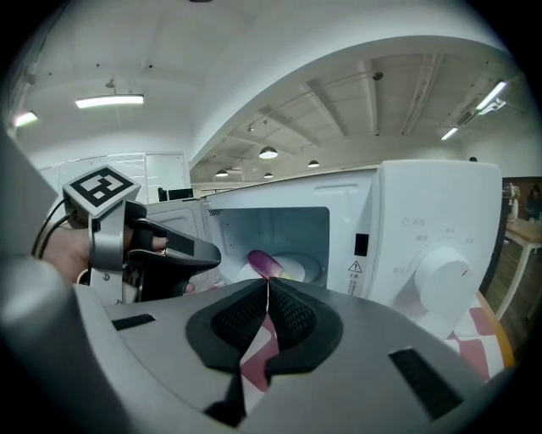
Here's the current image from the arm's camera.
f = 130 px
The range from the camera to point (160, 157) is 7 ft.
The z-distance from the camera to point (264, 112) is 9 ft.
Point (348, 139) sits 13 ft from the camera.
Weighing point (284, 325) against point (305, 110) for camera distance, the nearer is point (284, 325).
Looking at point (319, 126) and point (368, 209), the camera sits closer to point (368, 209).
